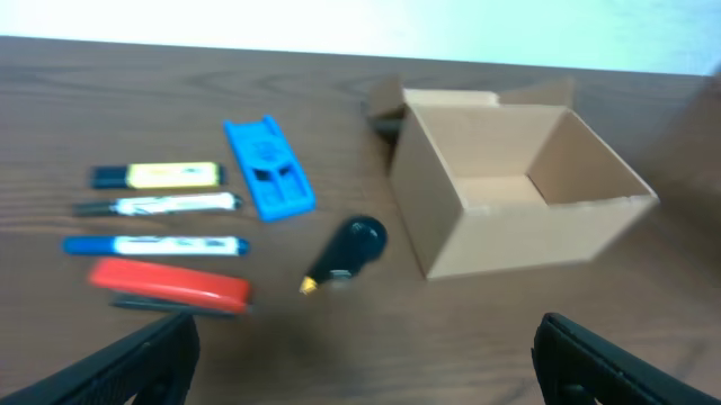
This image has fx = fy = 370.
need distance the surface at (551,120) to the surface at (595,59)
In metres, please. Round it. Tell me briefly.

I'd say 0.50 m.

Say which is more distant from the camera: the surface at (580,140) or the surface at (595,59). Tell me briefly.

The surface at (595,59) is further away.

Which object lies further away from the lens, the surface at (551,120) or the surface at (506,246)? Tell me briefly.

The surface at (551,120) is further away.

